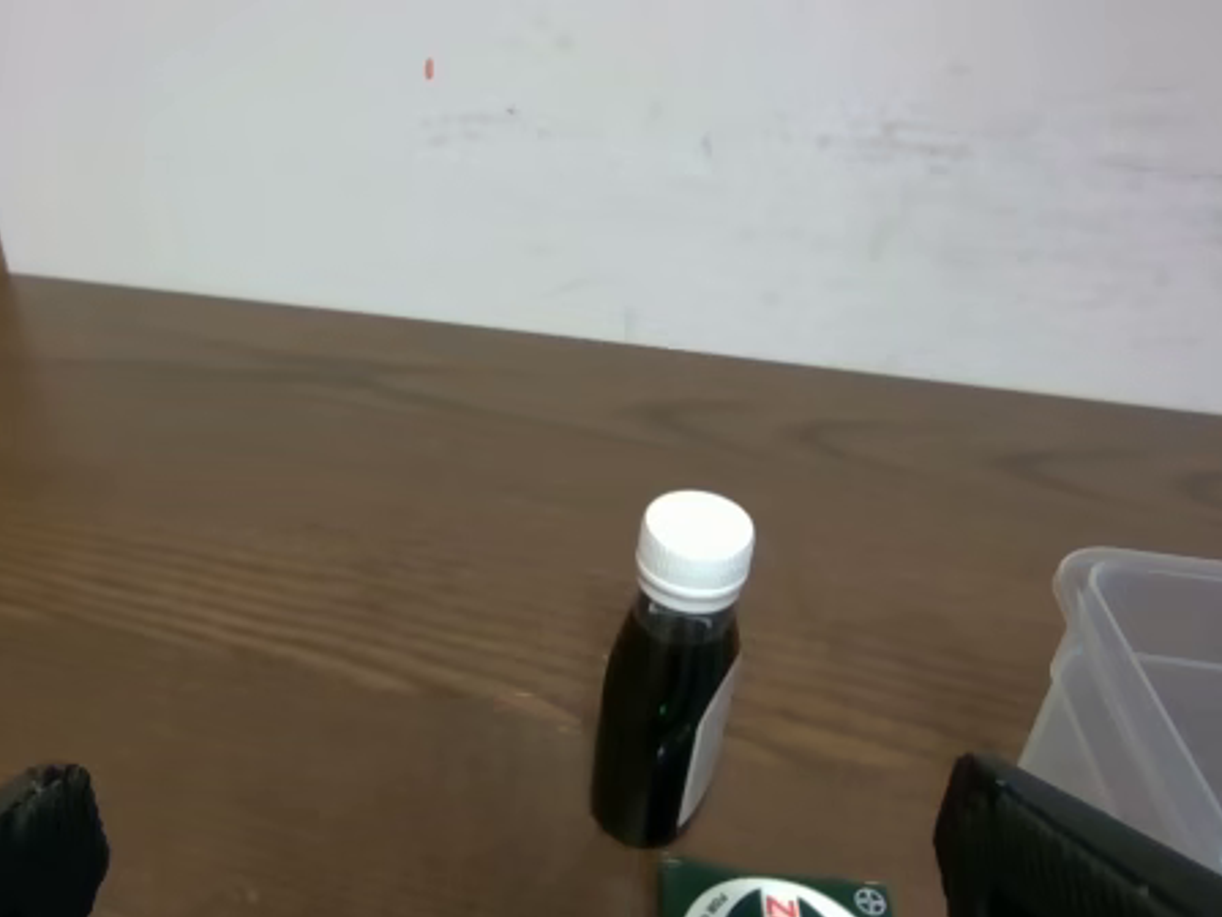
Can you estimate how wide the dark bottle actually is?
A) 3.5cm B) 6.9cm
A)
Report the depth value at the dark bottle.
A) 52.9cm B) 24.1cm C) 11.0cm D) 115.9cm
B)
